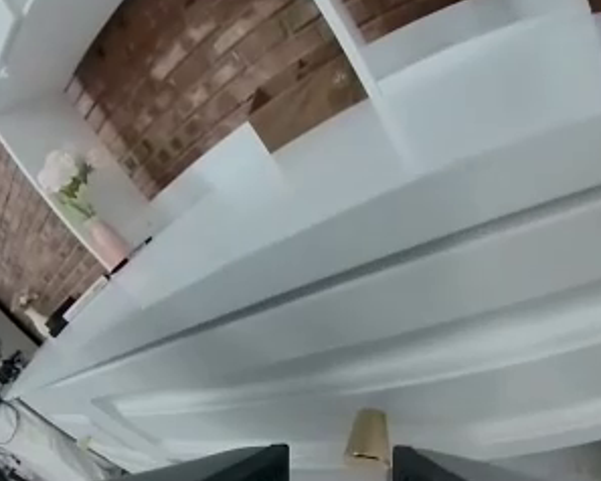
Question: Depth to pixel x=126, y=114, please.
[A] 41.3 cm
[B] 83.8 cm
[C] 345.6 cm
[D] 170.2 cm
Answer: [B]

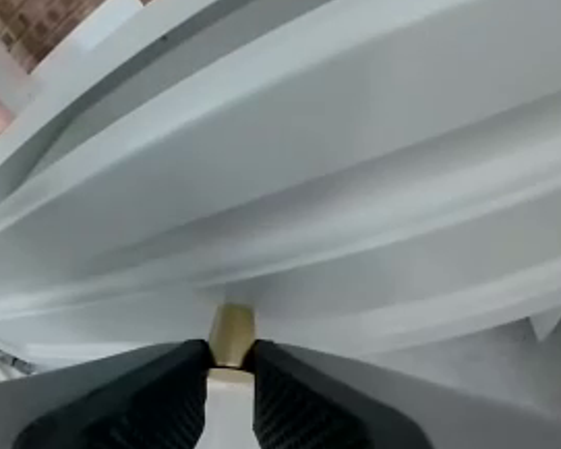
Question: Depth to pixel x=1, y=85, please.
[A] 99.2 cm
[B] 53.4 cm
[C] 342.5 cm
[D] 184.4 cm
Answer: [B]

